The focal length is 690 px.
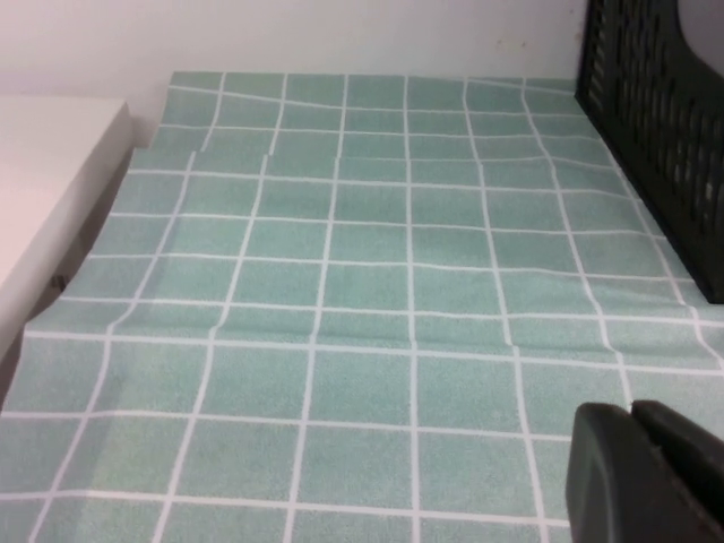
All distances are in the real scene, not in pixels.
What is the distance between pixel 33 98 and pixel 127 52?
8.6 centimetres

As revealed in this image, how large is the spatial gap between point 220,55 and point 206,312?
0.30 m

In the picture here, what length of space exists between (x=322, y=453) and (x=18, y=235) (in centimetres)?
23.1

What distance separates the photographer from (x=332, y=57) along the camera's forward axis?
57.7 centimetres

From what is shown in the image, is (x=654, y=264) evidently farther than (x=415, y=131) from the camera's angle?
No

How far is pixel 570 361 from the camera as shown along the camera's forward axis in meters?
0.34

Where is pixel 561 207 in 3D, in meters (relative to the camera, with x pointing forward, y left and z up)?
(0.446, -0.128, 0.045)

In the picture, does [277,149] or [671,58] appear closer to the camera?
[671,58]

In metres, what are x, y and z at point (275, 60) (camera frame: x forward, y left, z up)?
(0.578, 0.073, 0.181)

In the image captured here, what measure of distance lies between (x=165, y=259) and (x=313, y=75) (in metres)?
0.26

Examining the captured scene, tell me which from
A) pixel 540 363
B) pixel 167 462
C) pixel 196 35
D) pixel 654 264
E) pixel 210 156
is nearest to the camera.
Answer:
pixel 167 462

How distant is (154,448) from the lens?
29.4 cm

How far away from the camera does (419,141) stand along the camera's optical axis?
513mm

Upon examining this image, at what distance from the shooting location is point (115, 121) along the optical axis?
0.51 meters

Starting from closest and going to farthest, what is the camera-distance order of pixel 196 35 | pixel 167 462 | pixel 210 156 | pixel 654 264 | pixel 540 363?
pixel 167 462, pixel 540 363, pixel 654 264, pixel 210 156, pixel 196 35

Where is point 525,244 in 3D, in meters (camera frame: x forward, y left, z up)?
(0.413, -0.097, 0.019)

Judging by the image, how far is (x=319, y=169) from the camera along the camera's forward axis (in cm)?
48.0

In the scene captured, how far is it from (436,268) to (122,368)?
6.93 inches

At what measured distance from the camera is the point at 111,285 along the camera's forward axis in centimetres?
38.0

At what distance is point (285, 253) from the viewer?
0.41m

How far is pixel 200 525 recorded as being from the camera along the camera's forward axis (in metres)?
0.27

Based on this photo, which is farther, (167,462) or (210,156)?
(210,156)

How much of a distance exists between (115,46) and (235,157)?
17.1cm
